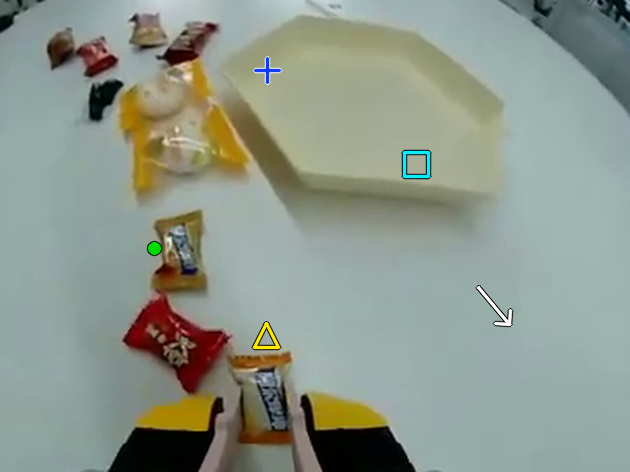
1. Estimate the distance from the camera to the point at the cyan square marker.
20.9 centimetres
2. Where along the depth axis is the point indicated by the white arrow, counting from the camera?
16.9 centimetres
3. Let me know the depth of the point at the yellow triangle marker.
14.9 centimetres
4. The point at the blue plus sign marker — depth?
23.8 centimetres
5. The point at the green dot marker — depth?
16.2 centimetres
